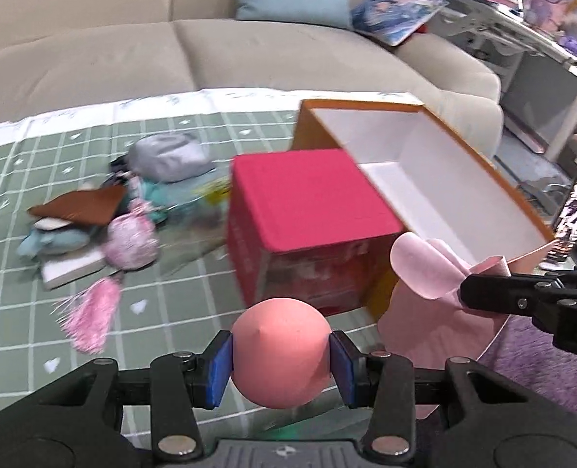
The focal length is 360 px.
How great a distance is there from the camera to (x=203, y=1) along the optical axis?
1.057 m

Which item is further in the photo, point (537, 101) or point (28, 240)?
point (537, 101)

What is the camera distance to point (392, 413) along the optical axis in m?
0.069

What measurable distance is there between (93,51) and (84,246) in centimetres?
69.7

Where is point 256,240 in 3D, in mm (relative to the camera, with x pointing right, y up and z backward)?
(-24, -5, -270)

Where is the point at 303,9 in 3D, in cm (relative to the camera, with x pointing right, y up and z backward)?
(5.3, 77.0, -106.9)

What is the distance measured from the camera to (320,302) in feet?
1.079

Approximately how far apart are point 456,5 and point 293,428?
169.4 cm

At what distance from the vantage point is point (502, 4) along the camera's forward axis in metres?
0.973

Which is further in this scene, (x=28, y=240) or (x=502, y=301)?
(x=28, y=240)

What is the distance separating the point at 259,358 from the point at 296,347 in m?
0.014

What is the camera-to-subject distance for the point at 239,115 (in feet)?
1.945

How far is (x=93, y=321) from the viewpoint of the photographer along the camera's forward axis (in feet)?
0.959

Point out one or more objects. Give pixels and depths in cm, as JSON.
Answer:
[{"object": "orange box", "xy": [498, 192], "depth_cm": 40.4}, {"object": "coral-pink foam ball", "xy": [281, 353], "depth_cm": 12.8}]

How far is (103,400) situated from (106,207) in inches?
12.47

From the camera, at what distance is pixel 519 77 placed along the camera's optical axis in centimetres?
184.8

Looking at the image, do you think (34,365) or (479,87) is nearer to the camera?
(34,365)

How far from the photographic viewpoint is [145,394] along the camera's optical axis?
3.33 inches
